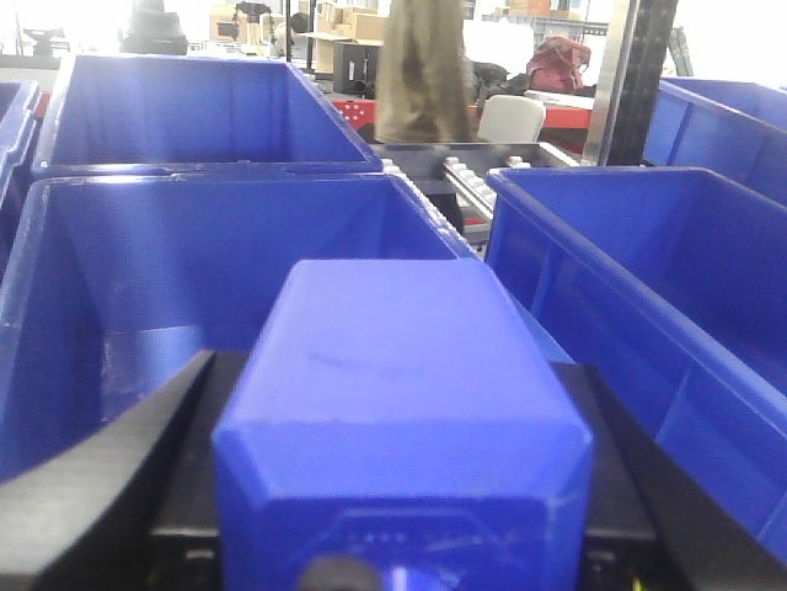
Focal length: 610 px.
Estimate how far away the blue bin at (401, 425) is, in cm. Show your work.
Physical span ≈ 4.3 cm
Edges: (219, 425), (583, 425)
Apparent span = 583 − 219 = 364 px
Distance from the camera = focal length × physical span / apparent span = 610 × 4.3 / 364 = 7.2 cm
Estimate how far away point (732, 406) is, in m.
0.429
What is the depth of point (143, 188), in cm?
57.3
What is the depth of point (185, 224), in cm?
60.3
